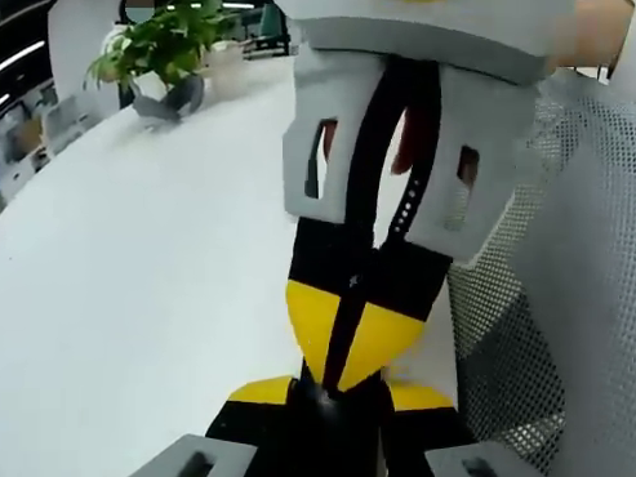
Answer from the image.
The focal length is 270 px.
Which is nearer to us in this shot, the white table seen at [111, 299] or the spot at [133, 213]?
The white table seen at [111, 299]
Which of the spot at [444, 57] or the spot at [252, 389] is the shorter distance from the camera?
The spot at [444, 57]
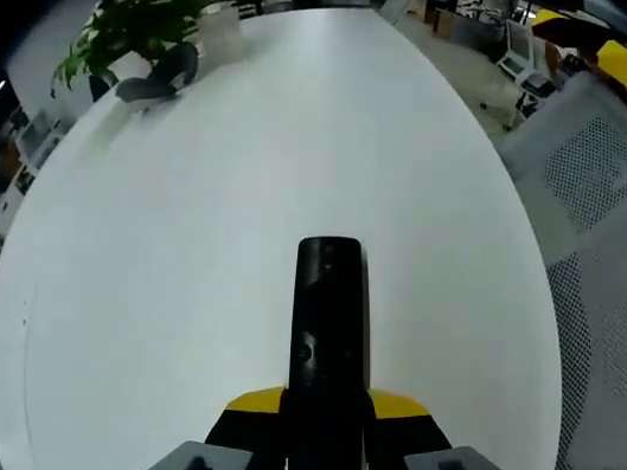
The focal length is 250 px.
Which is nearer to us in this shot, the spot at [468, 195] or the black remote seen at [327, 341]?
The black remote seen at [327, 341]
Which of the spot at [282, 372] or the white tabletop seen at [236, 186] is the shorter distance from the camera?
The spot at [282, 372]
